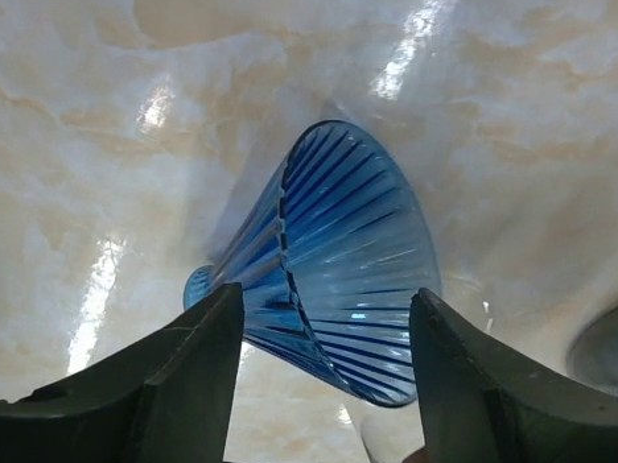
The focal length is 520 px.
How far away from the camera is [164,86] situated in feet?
0.565

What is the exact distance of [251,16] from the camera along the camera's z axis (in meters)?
0.162

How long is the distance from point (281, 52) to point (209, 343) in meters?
0.104

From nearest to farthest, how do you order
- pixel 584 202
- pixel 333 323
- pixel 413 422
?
1. pixel 333 323
2. pixel 584 202
3. pixel 413 422

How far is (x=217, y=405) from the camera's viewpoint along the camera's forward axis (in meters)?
0.115

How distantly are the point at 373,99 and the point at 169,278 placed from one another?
114mm

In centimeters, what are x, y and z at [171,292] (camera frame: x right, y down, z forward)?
(-6.0, 2.7, 22.7)

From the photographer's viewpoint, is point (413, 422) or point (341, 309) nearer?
point (341, 309)

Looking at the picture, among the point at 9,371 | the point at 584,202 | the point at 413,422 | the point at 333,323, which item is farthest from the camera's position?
the point at 413,422

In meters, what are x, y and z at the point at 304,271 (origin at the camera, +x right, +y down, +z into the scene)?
(-0.002, 0.014, 0.186)

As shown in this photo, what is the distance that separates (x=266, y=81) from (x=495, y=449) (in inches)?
5.46

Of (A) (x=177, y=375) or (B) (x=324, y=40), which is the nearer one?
(A) (x=177, y=375)

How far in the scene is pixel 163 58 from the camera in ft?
0.547

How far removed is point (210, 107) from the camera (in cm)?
17.8

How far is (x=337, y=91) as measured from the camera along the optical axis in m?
0.180

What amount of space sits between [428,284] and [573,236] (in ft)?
0.237

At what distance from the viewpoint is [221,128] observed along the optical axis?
7.22 inches

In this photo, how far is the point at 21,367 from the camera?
24.4 centimetres

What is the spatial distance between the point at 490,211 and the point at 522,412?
169 mm

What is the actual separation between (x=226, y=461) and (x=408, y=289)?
0.183m

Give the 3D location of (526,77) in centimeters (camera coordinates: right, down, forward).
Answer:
(7.9, -5.6, 18.5)

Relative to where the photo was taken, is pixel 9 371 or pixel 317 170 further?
pixel 9 371

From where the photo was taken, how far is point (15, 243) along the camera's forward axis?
20.3cm
